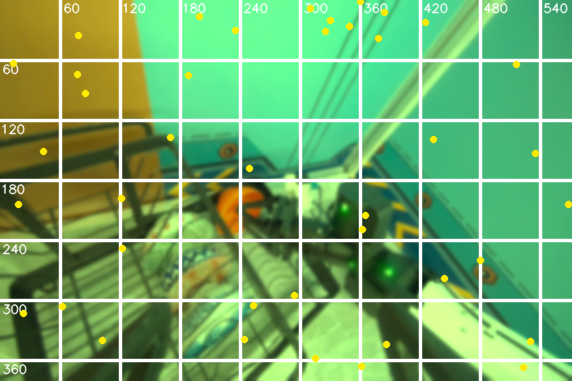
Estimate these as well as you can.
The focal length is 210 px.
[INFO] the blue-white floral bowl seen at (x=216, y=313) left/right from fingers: Left by 7.5 centimeters.
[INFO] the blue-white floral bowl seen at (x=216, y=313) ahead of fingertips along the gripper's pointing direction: 11.9 centimeters.
